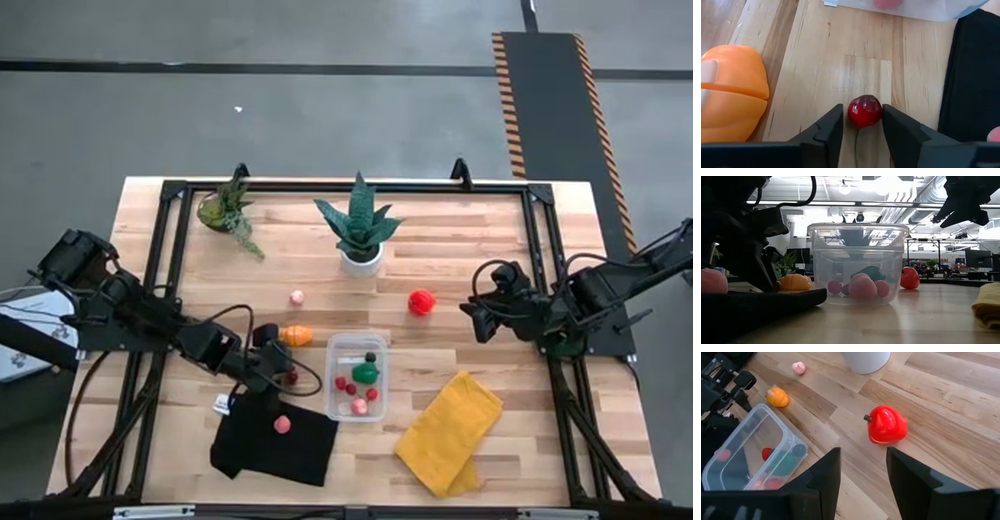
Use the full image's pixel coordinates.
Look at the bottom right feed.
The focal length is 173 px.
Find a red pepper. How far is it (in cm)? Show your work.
Pixel: (887, 424)
Edges: (881, 405), (891, 443)
Span in the image = √((891 - 881)² + (443 - 405)²) = 39 px
Actual span ≈ 5.6 cm
Depth = focal length · actual span / span in the image = 173 · 5.6 / 39 = 24.8 cm
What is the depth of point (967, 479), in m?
0.22
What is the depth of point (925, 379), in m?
0.29
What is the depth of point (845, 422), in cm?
32.8
